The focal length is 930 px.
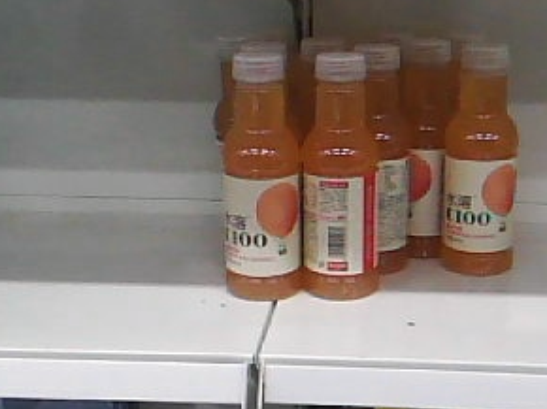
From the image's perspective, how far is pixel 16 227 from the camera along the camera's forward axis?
0.964 meters

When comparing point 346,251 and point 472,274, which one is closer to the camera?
point 346,251

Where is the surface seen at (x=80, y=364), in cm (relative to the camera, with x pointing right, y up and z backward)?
(-13.9, -11.6, -67.8)

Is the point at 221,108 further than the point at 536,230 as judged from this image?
No

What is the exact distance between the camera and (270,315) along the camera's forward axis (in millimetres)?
742

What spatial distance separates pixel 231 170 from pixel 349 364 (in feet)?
0.623

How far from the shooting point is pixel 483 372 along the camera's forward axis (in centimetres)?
64.4

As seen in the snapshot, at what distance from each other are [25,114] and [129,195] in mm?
133

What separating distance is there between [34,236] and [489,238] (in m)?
0.442

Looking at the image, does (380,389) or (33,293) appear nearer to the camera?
(380,389)

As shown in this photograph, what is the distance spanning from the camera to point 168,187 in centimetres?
99.9

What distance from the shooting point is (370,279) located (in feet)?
2.536

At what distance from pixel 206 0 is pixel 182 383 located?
428 millimetres

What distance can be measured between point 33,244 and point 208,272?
190 mm

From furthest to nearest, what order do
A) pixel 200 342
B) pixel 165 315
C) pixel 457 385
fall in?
pixel 165 315, pixel 200 342, pixel 457 385

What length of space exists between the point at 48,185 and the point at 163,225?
0.143m

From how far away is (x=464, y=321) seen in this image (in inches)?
28.36

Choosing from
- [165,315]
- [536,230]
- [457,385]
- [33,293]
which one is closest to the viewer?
[457,385]

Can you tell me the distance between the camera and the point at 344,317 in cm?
73.4

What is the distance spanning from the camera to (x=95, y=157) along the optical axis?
100.2cm

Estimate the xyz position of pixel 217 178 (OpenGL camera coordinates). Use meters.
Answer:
(-0.059, 0.027, -0.990)

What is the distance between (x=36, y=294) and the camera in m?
0.795

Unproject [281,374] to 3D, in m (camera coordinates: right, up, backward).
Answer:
(0.005, -0.122, -0.663)
